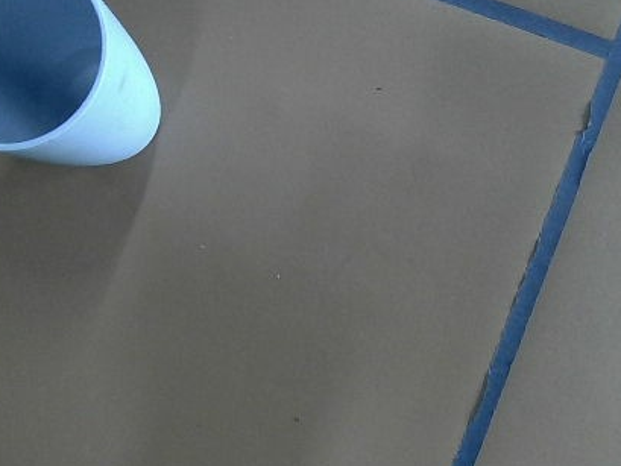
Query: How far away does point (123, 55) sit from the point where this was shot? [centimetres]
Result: 29.2
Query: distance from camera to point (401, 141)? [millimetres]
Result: 363
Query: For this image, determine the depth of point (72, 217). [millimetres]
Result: 377
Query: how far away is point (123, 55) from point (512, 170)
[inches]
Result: 7.7
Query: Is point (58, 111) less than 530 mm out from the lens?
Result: Yes
